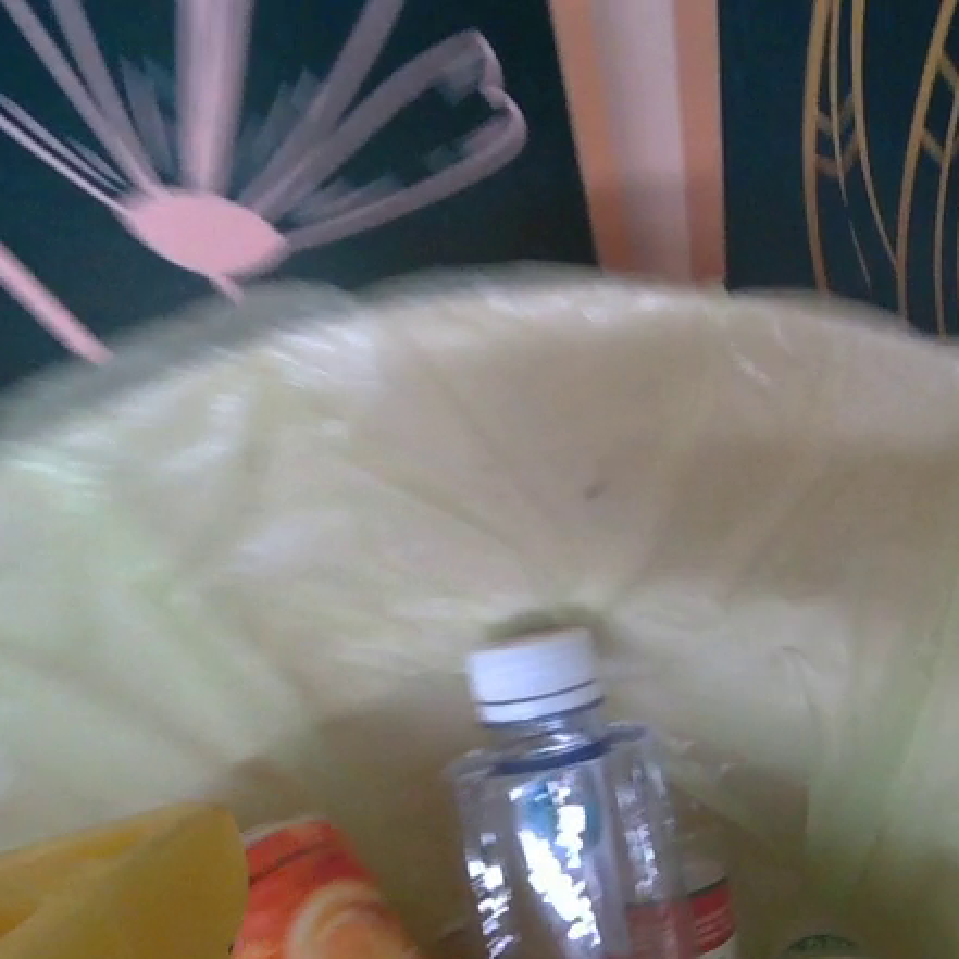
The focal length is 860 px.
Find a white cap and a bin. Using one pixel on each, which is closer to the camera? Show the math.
White cap: pixel (536, 677), depth ≈ 21.1 cm
Bin: pixel (370, 470), depth ≈ 16.8 cm
Compare the depths: 16.8 < 21.1
Closer: bin
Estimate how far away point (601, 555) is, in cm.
18.8
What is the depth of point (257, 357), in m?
0.15
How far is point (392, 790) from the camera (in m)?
0.23
